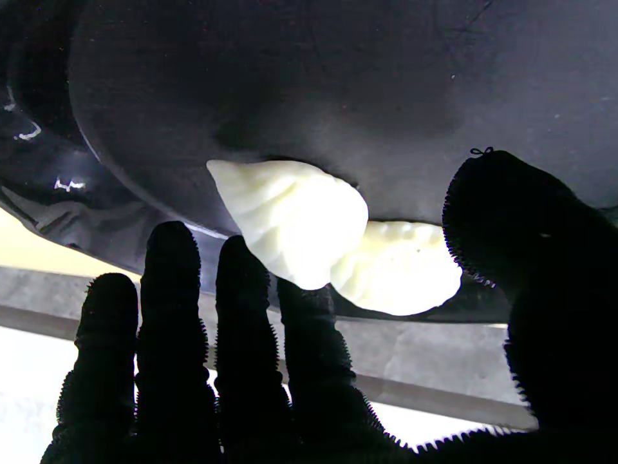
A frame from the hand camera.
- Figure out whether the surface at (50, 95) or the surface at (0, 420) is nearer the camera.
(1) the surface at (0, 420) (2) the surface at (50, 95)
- 2
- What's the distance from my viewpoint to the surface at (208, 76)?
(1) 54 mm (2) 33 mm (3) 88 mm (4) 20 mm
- 3
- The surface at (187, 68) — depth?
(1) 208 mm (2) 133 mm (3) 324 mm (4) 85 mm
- 4
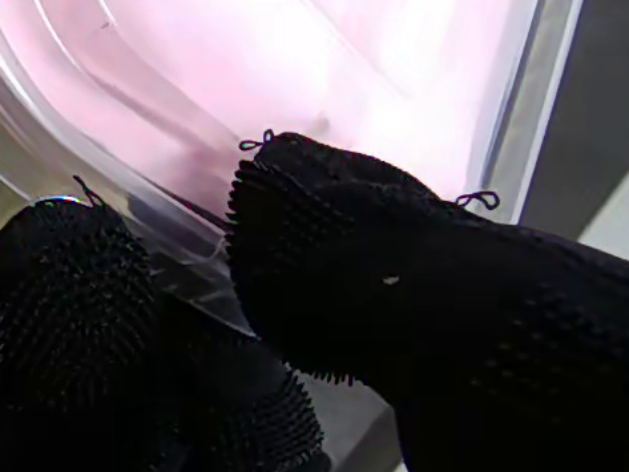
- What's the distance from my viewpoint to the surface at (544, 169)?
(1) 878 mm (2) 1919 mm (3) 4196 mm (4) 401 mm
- 4
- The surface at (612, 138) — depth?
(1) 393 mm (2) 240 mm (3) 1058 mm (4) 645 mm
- 1
